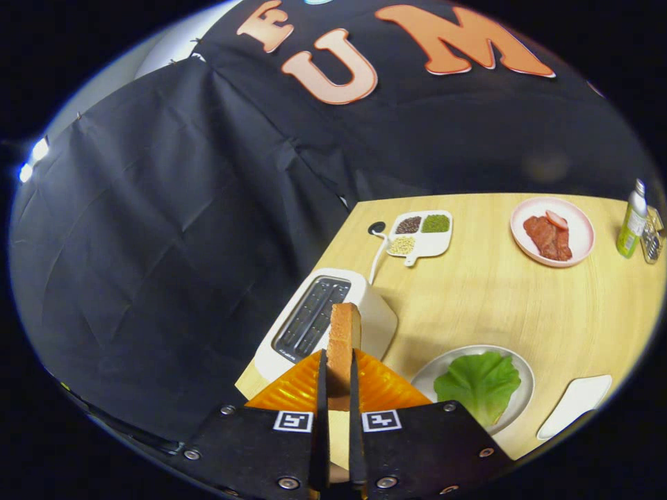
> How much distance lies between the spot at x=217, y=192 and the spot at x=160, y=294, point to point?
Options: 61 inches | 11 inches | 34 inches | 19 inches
19 inches
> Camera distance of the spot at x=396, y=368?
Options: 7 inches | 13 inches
13 inches
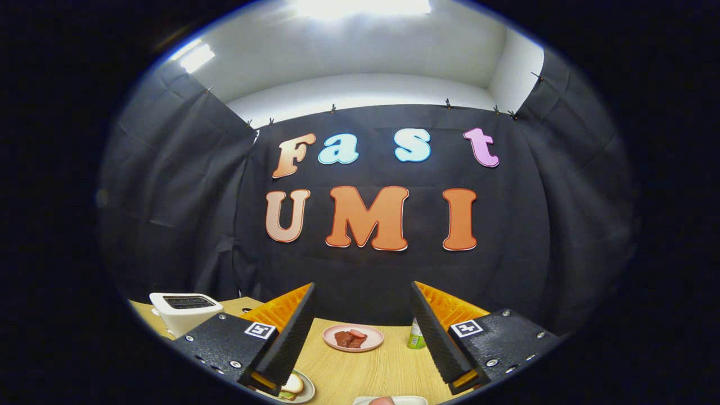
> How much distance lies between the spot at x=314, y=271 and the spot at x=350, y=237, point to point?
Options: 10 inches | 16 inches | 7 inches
10 inches
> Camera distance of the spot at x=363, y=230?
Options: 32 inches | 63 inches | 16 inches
32 inches
